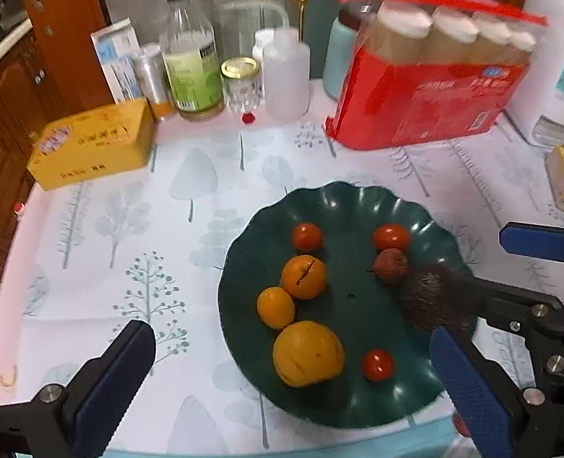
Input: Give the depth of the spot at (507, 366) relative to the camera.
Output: 25.0 cm
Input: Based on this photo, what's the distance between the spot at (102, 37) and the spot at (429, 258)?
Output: 51.3 cm
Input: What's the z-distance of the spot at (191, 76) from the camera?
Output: 37.7 cm
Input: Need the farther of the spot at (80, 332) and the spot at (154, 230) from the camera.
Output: The spot at (154, 230)
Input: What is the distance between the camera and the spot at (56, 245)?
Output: 33.7 cm
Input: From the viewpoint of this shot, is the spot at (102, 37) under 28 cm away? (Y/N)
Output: N
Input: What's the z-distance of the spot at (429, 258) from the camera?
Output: 30.6 cm
